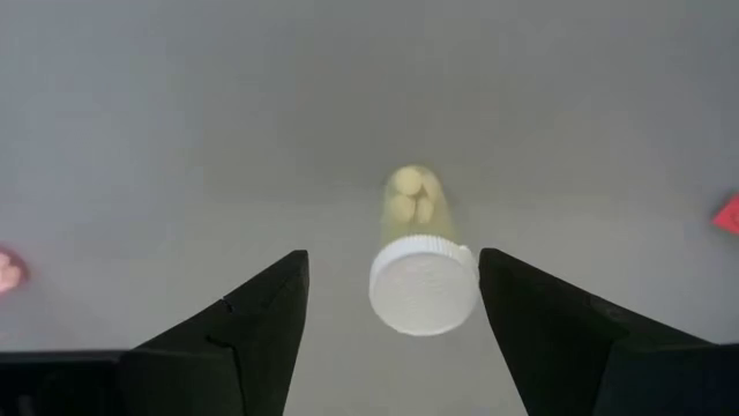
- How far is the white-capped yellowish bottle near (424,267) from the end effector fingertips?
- The gap is 0.9 in.
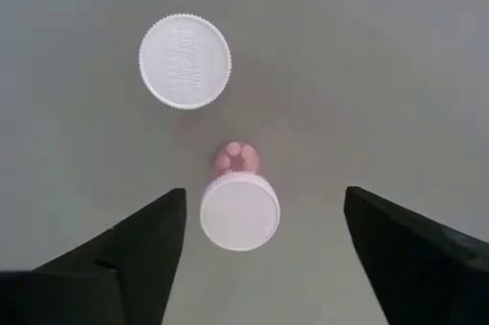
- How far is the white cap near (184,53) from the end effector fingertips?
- The gap is 2.3 in.
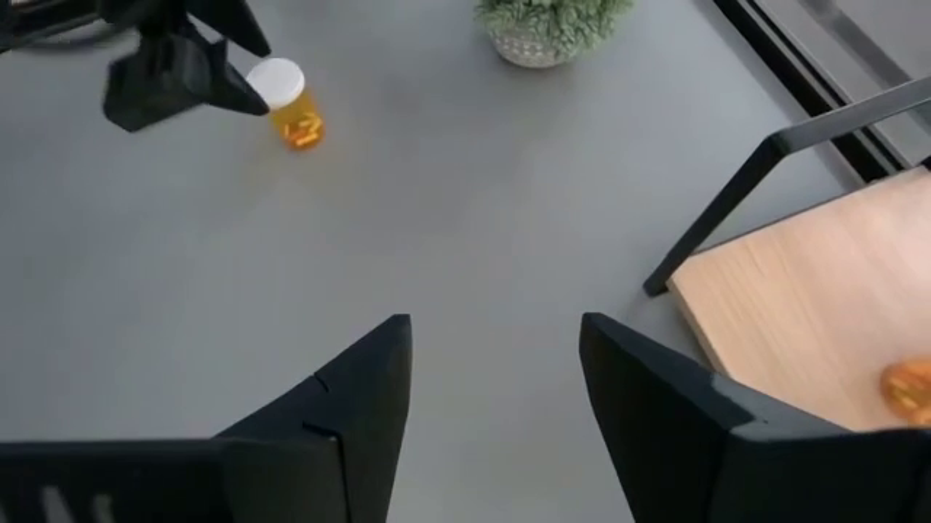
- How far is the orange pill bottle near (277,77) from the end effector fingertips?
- The gap is 13.2 in.
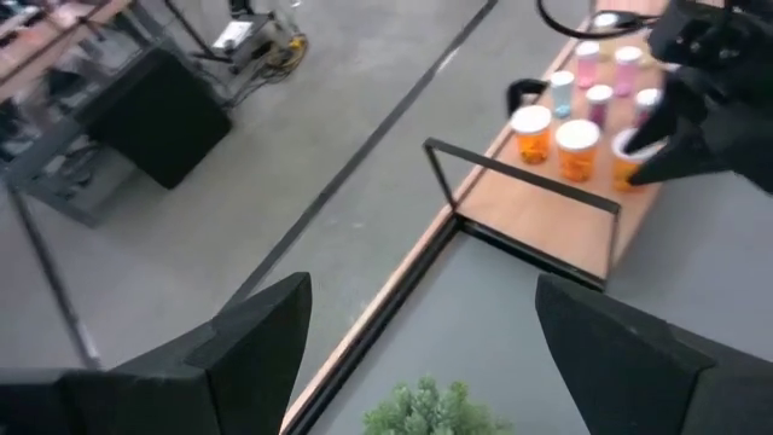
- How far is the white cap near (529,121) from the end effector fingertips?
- The gap is 16.9 in.
